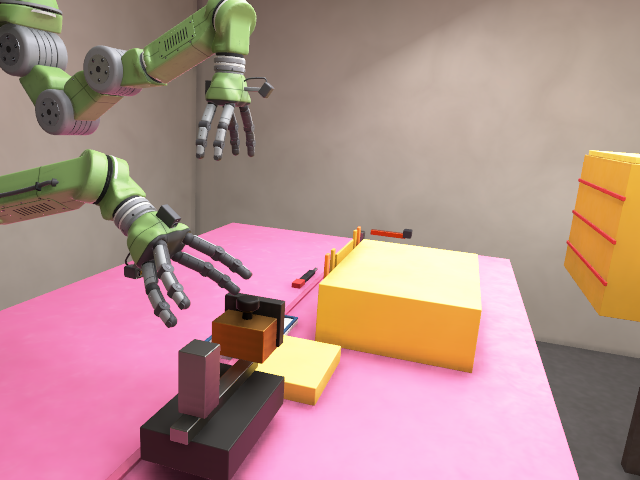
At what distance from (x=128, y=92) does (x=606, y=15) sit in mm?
2623

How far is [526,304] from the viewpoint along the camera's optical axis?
9.925 feet

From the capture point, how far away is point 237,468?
64.7cm

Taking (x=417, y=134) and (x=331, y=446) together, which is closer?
(x=331, y=446)

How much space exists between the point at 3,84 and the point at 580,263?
2.305 m

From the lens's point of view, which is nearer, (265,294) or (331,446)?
(331,446)

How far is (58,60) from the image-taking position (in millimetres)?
1143

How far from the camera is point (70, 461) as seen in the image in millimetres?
680

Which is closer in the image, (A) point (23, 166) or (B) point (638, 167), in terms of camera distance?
(B) point (638, 167)

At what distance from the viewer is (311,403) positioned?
0.852m

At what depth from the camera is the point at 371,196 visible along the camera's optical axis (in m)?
3.164

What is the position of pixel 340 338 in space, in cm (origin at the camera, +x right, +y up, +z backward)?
(4.5, -21.6, -107.5)

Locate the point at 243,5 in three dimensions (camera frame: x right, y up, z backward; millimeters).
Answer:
(-139, 427, -892)

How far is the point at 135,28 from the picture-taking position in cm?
269.2

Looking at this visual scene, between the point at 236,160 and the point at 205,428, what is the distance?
9.444 ft

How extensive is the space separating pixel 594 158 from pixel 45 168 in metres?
1.650

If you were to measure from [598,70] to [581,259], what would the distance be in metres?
1.557

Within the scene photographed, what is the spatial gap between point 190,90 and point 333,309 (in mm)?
2666

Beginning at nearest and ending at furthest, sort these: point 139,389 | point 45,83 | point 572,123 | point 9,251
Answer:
point 139,389
point 45,83
point 9,251
point 572,123

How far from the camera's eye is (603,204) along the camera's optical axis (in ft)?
4.900

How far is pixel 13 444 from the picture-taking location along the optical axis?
705mm

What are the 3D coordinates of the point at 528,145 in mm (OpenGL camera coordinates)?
(1209, 548, -2838)

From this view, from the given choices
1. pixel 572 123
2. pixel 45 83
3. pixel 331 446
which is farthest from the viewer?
pixel 572 123
